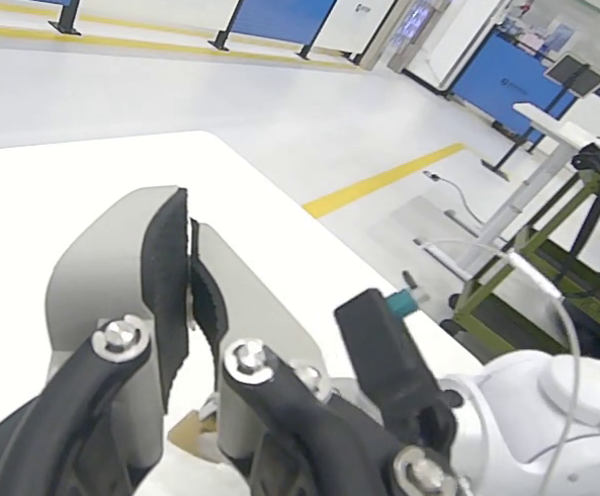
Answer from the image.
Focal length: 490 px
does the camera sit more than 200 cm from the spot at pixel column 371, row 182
Yes.
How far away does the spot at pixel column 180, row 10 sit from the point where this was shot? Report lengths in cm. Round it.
309
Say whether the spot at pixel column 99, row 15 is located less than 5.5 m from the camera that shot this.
Yes.
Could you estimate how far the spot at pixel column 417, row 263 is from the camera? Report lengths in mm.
2508
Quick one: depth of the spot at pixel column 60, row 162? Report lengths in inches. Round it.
22
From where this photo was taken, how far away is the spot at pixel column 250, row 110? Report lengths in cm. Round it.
285
